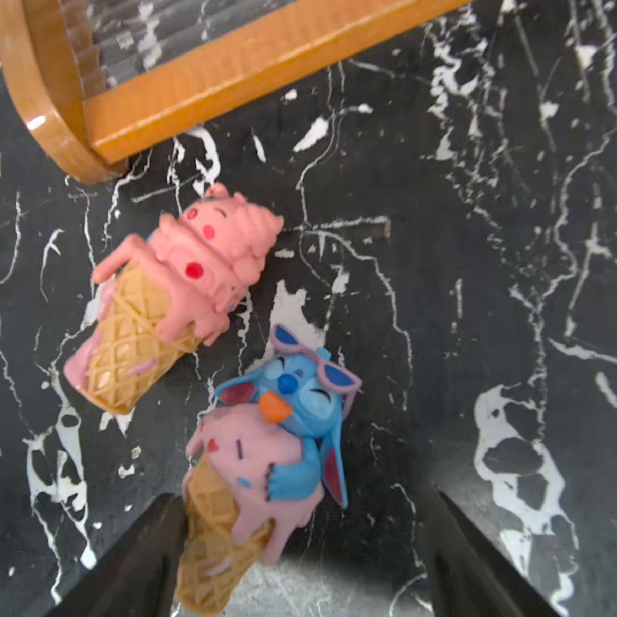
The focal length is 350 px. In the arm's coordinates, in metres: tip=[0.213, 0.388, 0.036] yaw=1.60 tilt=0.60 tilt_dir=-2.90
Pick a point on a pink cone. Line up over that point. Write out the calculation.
Pink cone: at (177, 300)
Spot straight below the gripper: (305, 509)
Error right in the picture ≈ -0.035 m
Error up in the picture ≈ 0.054 m
Picture right, in the arm's axes = (cos(yaw), sin(yaw)) = (cos(1.60), sin(1.60)) = (-0.029, 1.000)
Picture up, in the arm's axes = (-sin(yaw), cos(yaw)) = (-1.000, -0.029)
Move = error right · picture right + error up · picture up = -0.035 · (-0.029, 1.000) + 0.054 · (-1.000, -0.029) = (-0.053, -0.037) m
Goal = tip + move = (0.213, 0.388) + (-0.053, -0.037) = (0.160, 0.351) m
Distance to move = √((-0.053)² + (-0.037)²) = 0.065 m
Lined up before moving (within 0.02 m)? 0.065 ≥ 0.02, so no
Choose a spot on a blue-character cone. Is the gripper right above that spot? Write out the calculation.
Blue-character cone: at (261, 459)
Spot straight below the gripper: (305, 509)
Error right in the picture ≈ -0.010 m
Error up in the picture ≈ 0.015 m
Picture right, in the arm's axes = (cos(yaw), sin(yaw)) = (cos(1.60), sin(1.60)) = (-0.029, 1.000)
Picture up, in the arm's axes = (-sin(yaw), cos(yaw)) = (-1.000, -0.029)
Move = error right · picture right + error up · picture up = -0.010 · (-0.029, 1.000) + 0.015 · (-1.000, -0.029) = (-0.015, -0.010) m
Goal = tip + move = (0.213, 0.388) + (-0.015, -0.010) = (0.198, 0.378) m
Distance to move = √((-0.015)² + (-0.010)²) = 0.018 m
Lined up (within 0.02 m)? 0.018 < 0.02, so yes
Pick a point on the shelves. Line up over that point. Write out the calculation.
Shelves: at (197, 75)
Spot straight below the gripper: (305, 509)
Error right in the picture ≈ -0.036 m
Error up in the picture ≈ 0.125 m
Picture right, in the arm's axes = (cos(yaw), sin(yaw)) = (cos(1.60), sin(1.60)) = (-0.029, 1.000)
Picture up, in the arm's axes = (-sin(yaw), cos(yaw)) = (-1.000, -0.029)
Move = error right · picture right + error up · picture up = -0.036 · (-0.029, 1.000) + 0.125 · (-1.000, -0.029) = (-0.124, -0.040) m
Goal = tip + move = (0.213, 0.388) + (-0.124, -0.040) = (0.089, 0.348) m
Distance to move = √((-0.124)² + (-0.040)²) = 0.130 m
Lined up before moving (within 0.02 m)? 0.130 ≥ 0.02, so no
